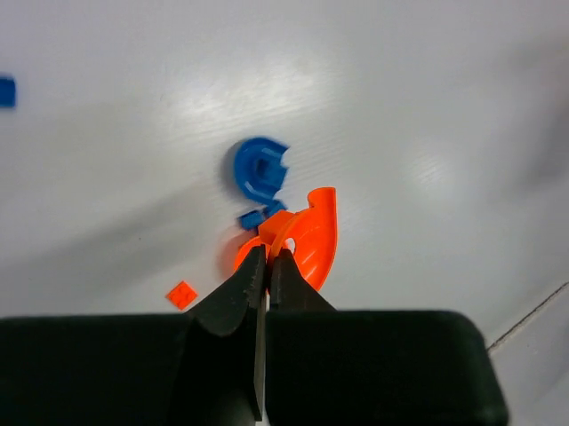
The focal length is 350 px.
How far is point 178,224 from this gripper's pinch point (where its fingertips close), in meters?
0.116

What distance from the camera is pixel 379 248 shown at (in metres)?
0.334

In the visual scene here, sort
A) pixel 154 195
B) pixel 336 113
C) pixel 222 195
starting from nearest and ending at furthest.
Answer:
pixel 154 195
pixel 222 195
pixel 336 113

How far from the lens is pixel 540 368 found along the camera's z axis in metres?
0.526

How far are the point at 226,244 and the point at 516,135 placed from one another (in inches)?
14.35

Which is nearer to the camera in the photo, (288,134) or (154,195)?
(154,195)

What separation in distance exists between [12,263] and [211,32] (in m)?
0.187

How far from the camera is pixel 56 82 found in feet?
0.639

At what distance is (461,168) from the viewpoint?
368mm

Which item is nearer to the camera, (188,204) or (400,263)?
(188,204)

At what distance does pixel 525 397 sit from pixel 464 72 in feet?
1.603

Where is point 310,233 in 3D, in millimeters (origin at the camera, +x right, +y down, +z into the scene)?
(10, 9, 155)

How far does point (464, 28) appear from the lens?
33.5cm

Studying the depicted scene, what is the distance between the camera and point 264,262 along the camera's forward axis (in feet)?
0.417

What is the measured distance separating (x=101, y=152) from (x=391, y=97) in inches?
9.31

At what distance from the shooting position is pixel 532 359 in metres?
0.510

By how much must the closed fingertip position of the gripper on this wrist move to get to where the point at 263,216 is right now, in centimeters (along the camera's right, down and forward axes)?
(-1.2, -1.6, 11.8)

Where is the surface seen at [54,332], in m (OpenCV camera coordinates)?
(-0.023, 0.012, 0.033)

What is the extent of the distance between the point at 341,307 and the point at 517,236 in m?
0.278

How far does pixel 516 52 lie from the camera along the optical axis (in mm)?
377

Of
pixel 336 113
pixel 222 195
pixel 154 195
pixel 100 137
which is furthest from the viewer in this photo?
pixel 336 113

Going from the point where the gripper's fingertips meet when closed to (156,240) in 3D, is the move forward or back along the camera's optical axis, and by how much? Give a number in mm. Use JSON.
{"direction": "forward", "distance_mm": 87}

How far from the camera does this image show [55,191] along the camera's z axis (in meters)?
0.204

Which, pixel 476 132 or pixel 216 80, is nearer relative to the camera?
pixel 216 80

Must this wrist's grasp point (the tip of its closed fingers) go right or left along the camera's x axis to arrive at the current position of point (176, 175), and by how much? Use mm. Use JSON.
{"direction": "left", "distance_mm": 68}

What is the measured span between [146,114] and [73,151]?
0.157 ft

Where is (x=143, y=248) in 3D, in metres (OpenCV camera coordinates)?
(-0.097, 0.024, 0.233)
